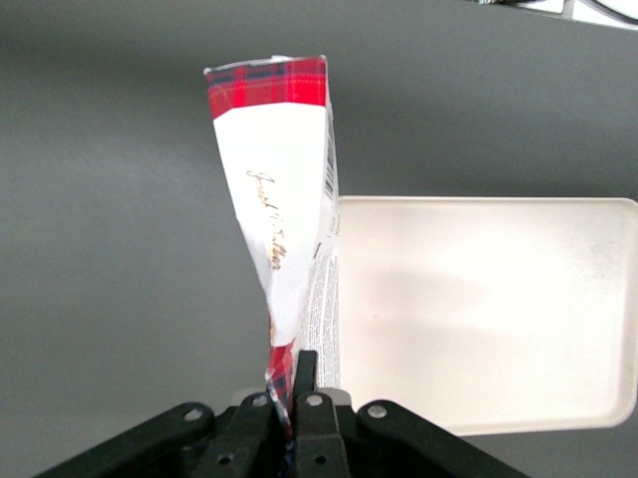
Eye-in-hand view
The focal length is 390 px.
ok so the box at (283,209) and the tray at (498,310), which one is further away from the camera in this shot tray
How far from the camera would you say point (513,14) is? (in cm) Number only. 39.6
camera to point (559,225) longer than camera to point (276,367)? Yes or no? yes
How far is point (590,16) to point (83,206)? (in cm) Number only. 55.6
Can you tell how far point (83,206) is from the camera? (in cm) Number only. 37.1
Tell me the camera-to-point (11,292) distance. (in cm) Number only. 37.1
